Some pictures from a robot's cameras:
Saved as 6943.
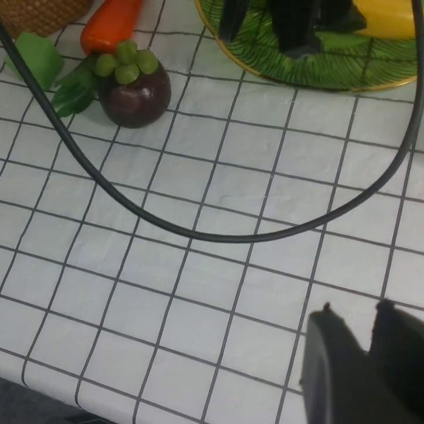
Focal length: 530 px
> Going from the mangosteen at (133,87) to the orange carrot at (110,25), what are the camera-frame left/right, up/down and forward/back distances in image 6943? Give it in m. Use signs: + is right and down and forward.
(-0.023, -0.069, +0.053)
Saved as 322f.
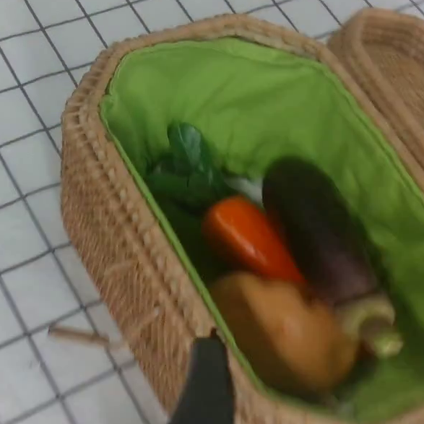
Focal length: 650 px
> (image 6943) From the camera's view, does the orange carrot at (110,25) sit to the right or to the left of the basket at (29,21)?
right
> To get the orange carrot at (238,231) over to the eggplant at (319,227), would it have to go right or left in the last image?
right
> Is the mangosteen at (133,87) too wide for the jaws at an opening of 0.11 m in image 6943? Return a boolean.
False
